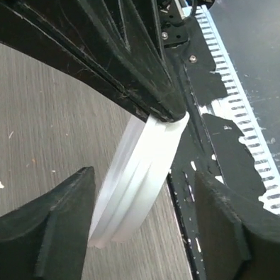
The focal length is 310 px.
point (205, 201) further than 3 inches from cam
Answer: Yes.
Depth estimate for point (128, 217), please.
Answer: 13 centimeters from the camera.
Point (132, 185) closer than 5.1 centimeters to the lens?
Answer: No.
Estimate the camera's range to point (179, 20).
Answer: Close to 45 centimeters.
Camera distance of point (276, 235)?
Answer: It's roughly 7 centimeters from the lens.
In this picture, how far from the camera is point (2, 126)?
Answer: Roughly 40 centimeters from the viewpoint.
